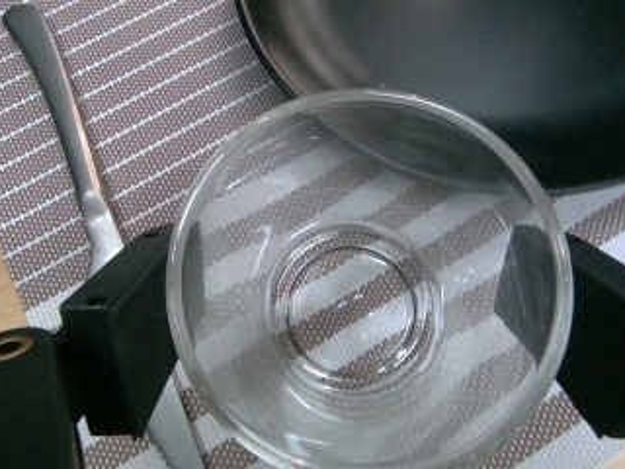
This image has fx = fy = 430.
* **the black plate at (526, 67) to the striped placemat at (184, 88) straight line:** 14.1 centimeters
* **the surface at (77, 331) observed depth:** 6.5 centimeters
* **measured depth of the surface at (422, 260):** 13.8 centimeters
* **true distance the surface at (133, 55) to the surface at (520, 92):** 16.4 centimeters
